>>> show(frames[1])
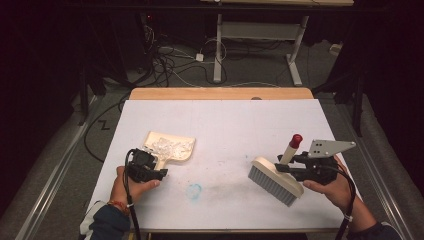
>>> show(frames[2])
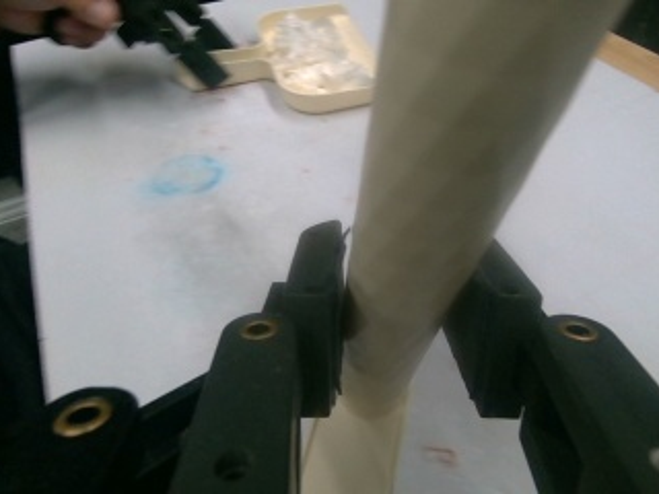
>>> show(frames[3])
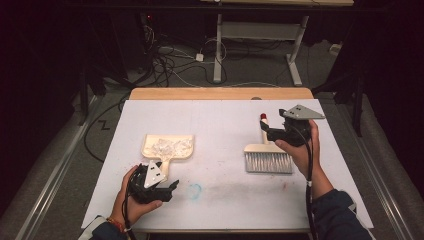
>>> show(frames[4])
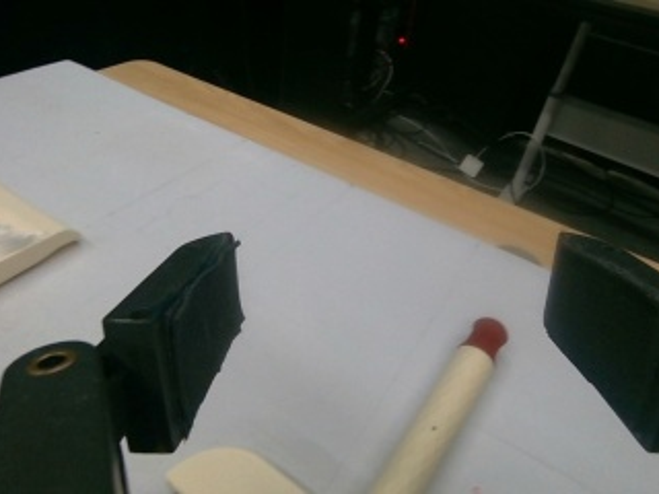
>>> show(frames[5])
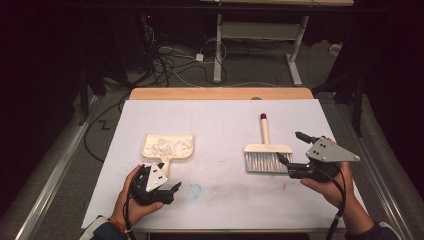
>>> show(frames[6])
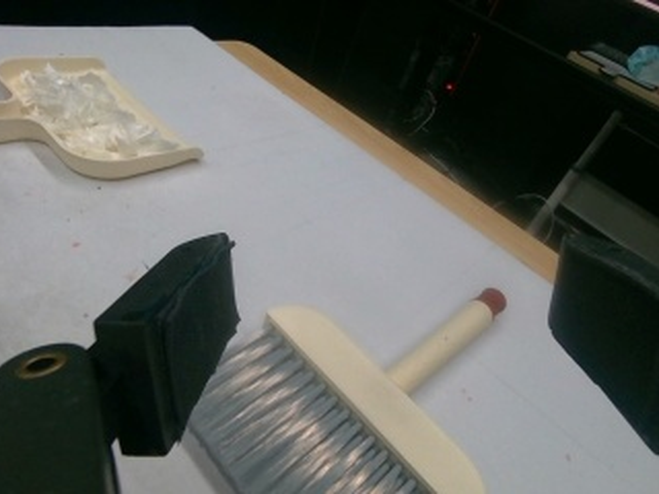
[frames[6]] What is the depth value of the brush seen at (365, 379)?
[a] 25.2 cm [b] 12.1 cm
[a]
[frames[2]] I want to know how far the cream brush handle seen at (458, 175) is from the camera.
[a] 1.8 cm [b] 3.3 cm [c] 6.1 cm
[c]
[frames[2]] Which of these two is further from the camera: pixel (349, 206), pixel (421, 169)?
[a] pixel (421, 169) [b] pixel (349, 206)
[b]
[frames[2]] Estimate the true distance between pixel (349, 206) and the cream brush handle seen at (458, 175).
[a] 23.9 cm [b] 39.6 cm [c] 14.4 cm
[a]
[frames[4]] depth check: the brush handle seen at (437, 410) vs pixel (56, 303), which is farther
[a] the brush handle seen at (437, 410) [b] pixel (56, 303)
[b]
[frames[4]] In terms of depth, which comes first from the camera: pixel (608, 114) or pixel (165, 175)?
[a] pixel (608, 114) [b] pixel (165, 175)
[b]
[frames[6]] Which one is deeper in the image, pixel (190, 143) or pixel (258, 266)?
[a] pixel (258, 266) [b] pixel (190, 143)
[b]
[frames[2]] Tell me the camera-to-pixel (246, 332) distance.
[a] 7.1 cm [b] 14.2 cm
[a]
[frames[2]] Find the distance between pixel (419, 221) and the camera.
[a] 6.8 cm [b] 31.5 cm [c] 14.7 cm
[a]
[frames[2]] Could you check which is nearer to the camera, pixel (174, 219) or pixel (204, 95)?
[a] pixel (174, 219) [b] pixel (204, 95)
[a]
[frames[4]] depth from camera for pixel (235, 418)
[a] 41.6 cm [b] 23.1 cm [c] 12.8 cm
[b]
